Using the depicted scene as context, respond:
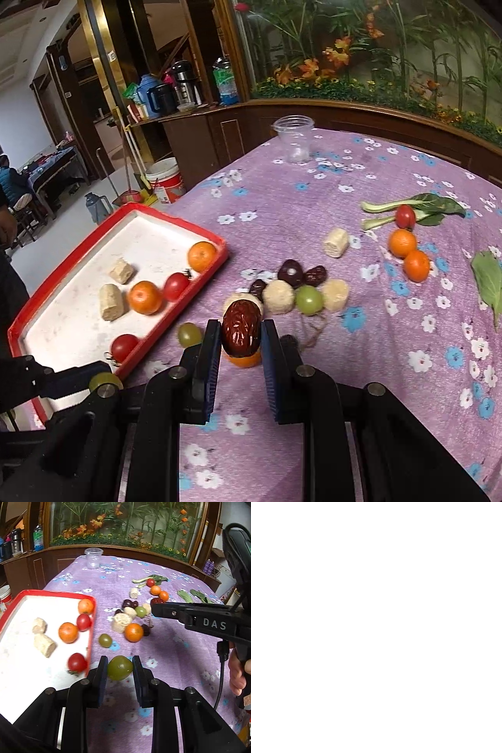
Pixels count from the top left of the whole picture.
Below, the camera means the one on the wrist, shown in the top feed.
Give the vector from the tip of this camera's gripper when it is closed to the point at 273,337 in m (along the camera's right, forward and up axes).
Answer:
(0.016, -0.025, 0.006)

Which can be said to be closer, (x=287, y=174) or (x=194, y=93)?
(x=287, y=174)

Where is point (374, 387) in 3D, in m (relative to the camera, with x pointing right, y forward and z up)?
(0.045, 0.066, -0.047)

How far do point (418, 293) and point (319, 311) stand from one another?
11.8cm

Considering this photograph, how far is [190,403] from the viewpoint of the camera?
0.07 metres

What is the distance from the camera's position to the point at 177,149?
154.5 cm

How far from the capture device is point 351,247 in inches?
10.63

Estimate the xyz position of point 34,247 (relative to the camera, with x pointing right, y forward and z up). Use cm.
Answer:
(-275.2, 209.2, 10.0)

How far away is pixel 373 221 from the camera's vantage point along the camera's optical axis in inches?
11.30

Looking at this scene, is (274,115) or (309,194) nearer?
(309,194)

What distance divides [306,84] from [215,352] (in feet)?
4.45

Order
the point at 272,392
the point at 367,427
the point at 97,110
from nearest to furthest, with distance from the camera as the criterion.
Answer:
the point at 367,427, the point at 272,392, the point at 97,110

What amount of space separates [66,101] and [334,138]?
3.62m

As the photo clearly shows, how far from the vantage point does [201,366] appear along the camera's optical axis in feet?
0.26

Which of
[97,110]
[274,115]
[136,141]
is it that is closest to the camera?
[274,115]

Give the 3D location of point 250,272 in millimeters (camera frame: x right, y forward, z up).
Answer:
(-1, 267, -25)

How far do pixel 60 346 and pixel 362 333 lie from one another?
34.3 centimetres

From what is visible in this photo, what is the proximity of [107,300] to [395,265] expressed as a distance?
0.33m

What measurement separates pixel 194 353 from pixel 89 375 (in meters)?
0.10

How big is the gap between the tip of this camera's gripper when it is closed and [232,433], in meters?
0.10

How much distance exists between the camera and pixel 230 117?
127.1cm

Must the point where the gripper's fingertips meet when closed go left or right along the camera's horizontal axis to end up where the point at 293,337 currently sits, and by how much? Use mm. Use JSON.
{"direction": "right", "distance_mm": 43}

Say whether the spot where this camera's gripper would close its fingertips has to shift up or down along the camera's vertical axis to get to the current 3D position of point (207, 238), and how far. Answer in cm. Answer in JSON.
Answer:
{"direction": "up", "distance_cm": 5.9}

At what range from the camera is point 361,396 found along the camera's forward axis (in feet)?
0.21

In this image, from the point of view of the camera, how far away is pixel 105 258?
306mm

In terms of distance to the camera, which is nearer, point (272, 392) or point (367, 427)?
point (367, 427)

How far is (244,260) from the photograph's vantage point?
11.09 inches
